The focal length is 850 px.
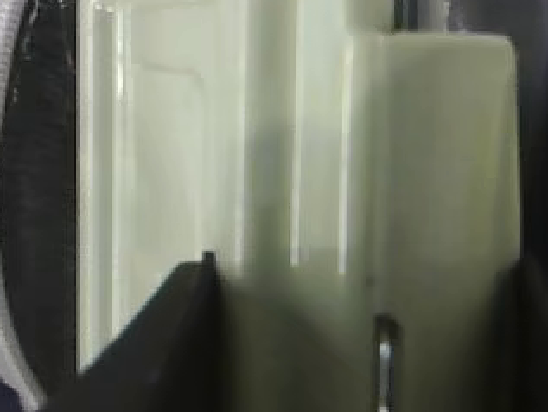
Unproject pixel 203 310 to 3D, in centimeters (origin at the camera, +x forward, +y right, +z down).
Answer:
(10.2, -0.8, 1.2)

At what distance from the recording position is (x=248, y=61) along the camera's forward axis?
10.0 cm

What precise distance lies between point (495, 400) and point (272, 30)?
51 millimetres

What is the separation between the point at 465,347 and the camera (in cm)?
9.8

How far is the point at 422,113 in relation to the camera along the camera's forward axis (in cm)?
9.2

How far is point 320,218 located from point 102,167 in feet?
0.198

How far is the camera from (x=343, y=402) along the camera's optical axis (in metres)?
0.096

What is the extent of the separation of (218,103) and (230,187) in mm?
11

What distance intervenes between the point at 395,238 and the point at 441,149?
11mm

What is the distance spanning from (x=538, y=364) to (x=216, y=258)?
4.0 cm

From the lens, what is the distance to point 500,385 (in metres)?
0.102

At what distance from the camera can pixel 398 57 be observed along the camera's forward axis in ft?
0.296

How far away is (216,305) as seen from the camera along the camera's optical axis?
0.107 metres

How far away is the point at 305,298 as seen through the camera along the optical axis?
3.84 inches

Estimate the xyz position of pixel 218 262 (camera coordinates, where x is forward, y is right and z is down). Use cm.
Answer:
(10.7, -0.7, 0.7)

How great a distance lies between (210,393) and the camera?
10.5 centimetres

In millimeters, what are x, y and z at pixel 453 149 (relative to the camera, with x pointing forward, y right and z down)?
(94, 20, -6)

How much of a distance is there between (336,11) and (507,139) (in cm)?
2.5
